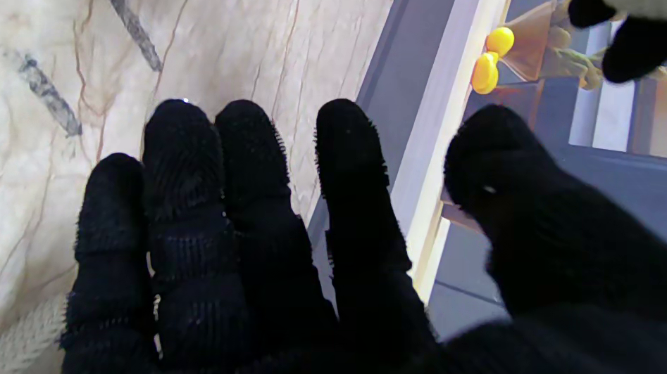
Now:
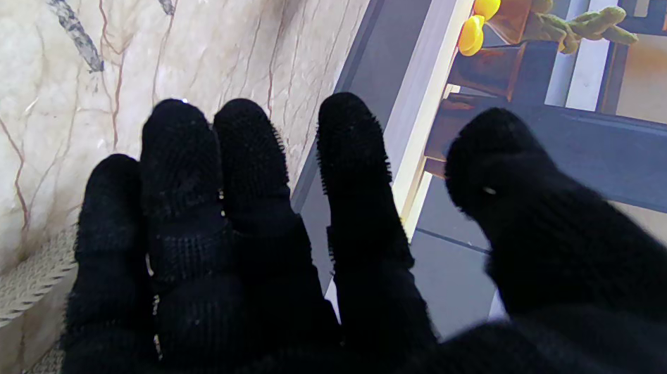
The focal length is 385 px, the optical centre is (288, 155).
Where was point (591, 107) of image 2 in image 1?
[622, 147]
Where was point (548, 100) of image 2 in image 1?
[572, 140]
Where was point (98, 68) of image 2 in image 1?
[76, 132]
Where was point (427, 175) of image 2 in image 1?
[444, 222]
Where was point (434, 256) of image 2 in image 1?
[456, 314]
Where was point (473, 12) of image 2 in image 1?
[486, 49]
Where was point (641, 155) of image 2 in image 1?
out of view
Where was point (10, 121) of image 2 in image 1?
out of view
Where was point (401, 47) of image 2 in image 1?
[412, 86]
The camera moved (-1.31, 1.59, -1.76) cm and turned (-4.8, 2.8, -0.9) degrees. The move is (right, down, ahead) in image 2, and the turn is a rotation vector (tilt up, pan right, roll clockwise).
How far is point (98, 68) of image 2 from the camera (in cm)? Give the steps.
In image 1: (76, 132)
Lens distortion: small
Corrected for the turn = (76, 132) rotated by (4.8, -2.8, 0.9) degrees = (49, 95)
Shift in x = 49 - 98 = -49 px
Pixels from centre = 49 - 288 = -239 px
Depth = (focal length * move right - pixels from centre * move ahead) / shift = (385 * (-1.31) - (-239) * (-1.76)) / (-49) = (-504.35 - 420.64) / (-49) = -924.99 / (-49) = 18.9 cm
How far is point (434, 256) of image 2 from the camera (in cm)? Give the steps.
In image 1: (456, 314)
Lens distortion: small
Corrected for the turn = (456, 314) rotated by (4.8, -2.8, 0.9) degrees = (427, 277)
Shift in y = 277 - 256 = 21 px
Pixels from centre = 277 - 155 = 122 px
Depth = (focal length * move down - pixels from centre * move ahead) / shift = (385 * 1.59 - 122 * (-1.76)) / 21 = (612.15 - (-214.72)) / 21 = 826.87 / 21 = 39.4 cm
